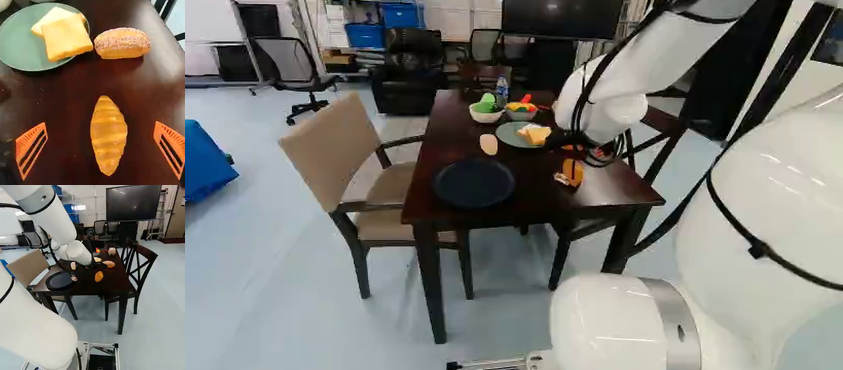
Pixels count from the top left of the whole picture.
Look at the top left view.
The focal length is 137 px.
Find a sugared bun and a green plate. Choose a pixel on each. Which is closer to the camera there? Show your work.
Sugared bun: at (122, 43), depth: about 30.5 cm
Green plate: at (14, 43), depth: about 36.4 cm
Compare the depths: 30.5 < 36.4
Closer to the camera: sugared bun
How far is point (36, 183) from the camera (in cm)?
23.6
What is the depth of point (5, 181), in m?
0.101
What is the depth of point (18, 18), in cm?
39.5
